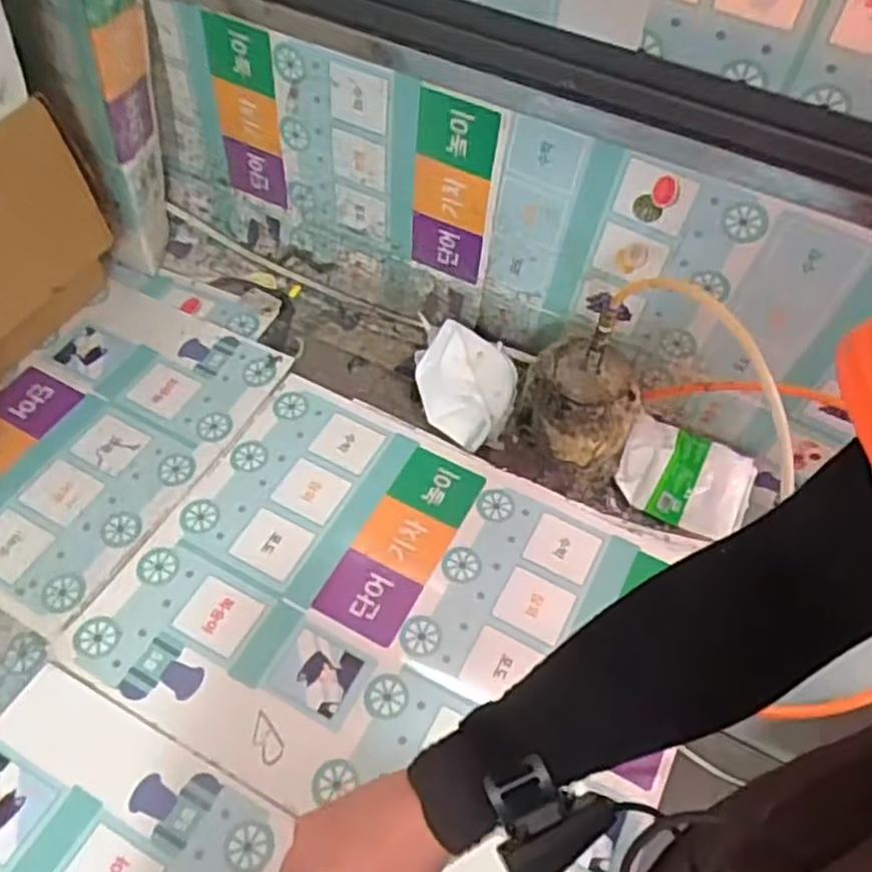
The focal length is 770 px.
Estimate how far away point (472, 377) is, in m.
0.856
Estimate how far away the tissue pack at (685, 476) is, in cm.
85.4
